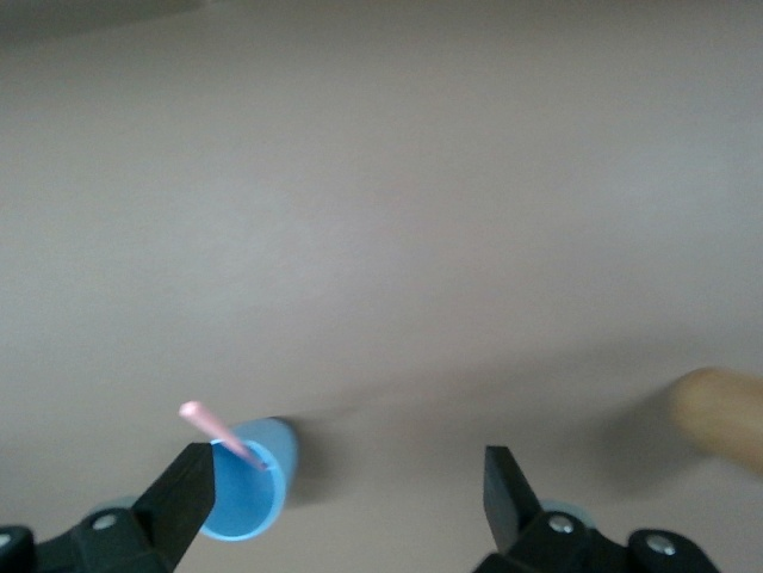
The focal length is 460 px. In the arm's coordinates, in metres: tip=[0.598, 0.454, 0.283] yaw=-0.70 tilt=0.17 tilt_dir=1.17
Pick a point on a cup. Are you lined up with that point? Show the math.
Cup: pixel (248, 497)
Where the gripper would land: (386, 363)
Offset right in the image ≈ -0.119 m
Offset up in the image ≈ -0.107 m
Image right, in the arm's axes = (cos(yaw), sin(yaw)) = (cos(-0.70), sin(-0.70)) = (0.765, -0.644)
Image up, in the arm's axes = (-sin(yaw), cos(yaw)) = (0.644, 0.765)
Move = offset right × image right + offset up × image up = -0.119 × (0.765, -0.644) + (-0.107) × (0.644, 0.765) = (-0.160, -0.005) m
New position = tip + move = (0.598, 0.454) + (-0.160, -0.005) = (0.438, 0.449) m
Length of the move = √((-0.160)² + (-0.005)²) = 0.160 m
Lined up (within 0.02 m)? 0.160 ≥ 0.02, so no
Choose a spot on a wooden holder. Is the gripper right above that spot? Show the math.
Wooden holder: pixel (718, 412)
Where the gripper would land: (386, 363)
Offset right in the image ≈ 0.279 m
Offset up in the image ≈ -0.038 m
Image right, in the arm's axes = (cos(yaw), sin(yaw)) = (cos(-0.70), sin(-0.70)) = (0.765, -0.644)
Image up, in the arm's axes = (-sin(yaw), cos(yaw)) = (0.644, 0.765)
Move = offset right × image right + offset up × image up = 0.279 × (0.765, -0.644) + (-0.038) × (0.644, 0.765) = (0.189, -0.209) m
New position = tip + move = (0.598, 0.454) + (0.189, -0.209) = (0.787, 0.245) m
Length of the move = √(0.189² + (-0.209)²) = 0.282 m
Lined up (within 0.02 m)? 0.282 ≥ 0.02, so no
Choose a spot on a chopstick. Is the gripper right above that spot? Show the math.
Chopstick: pixel (221, 432)
Where the gripper would land: (386, 363)
Offset right in the image ≈ -0.111 m
Offset up in the image ≈ -0.032 m
Image right, in the arm's axes = (cos(yaw), sin(yaw)) = (cos(-0.70), sin(-0.70)) = (0.765, -0.644)
Image up, in the arm's axes = (-sin(yaw), cos(yaw)) = (0.644, 0.765)
Move = offset right × image right + offset up × image up = -0.111 × (0.765, -0.644) + (-0.032) × (0.644, 0.765) = (-0.106, 0.047) m
New position = tip + move = (0.598, 0.454) + (-0.106, 0.047) = (0.492, 0.501) m
Length of the move = √((-0.106)² + 0.047²) = 0.116 m
Lined up (within 0.02 m)? 0.116 ≥ 0.02, so no
